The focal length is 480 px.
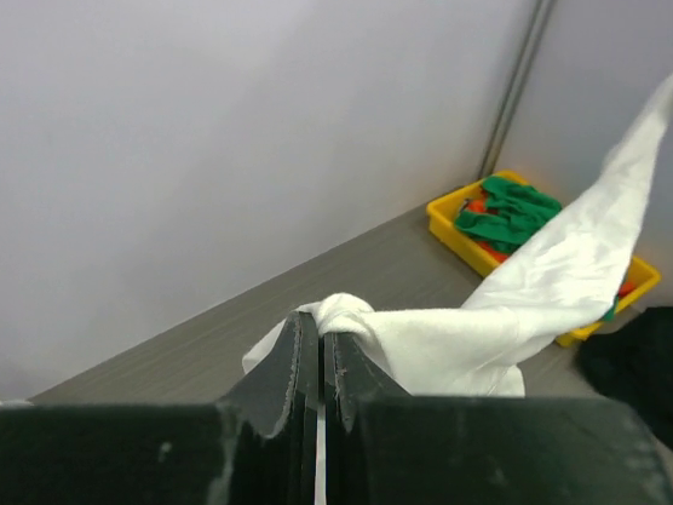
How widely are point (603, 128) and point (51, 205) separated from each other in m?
0.88

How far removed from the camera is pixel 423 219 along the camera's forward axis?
101.5cm

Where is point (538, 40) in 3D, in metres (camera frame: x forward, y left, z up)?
(0.882, -0.371, 0.390)

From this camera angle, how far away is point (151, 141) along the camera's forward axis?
1.866ft

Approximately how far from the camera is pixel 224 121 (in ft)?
2.02

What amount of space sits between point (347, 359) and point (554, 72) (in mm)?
953

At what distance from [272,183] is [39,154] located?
322 millimetres

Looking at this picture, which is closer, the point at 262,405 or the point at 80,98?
the point at 262,405

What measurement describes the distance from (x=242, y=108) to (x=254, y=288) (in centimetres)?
34.8

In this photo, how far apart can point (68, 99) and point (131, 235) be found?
199 millimetres

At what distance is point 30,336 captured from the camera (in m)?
0.63

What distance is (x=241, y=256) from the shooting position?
0.79m

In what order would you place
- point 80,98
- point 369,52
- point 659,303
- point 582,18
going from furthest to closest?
point 659,303 → point 582,18 → point 369,52 → point 80,98

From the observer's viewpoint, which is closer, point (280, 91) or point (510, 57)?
point (280, 91)

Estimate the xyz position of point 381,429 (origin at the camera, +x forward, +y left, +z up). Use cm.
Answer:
(3.4, -0.3, -1.3)

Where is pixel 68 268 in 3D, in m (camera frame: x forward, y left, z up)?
(0.599, 0.344, -0.020)

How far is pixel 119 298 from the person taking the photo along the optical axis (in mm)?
682

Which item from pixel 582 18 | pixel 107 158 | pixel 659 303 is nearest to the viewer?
pixel 107 158

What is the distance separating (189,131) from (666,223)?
2.628ft

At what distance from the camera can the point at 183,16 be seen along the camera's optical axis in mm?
507

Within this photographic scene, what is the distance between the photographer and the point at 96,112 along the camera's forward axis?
508 millimetres

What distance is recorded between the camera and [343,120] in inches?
29.33

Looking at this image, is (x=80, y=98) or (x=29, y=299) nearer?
(x=80, y=98)
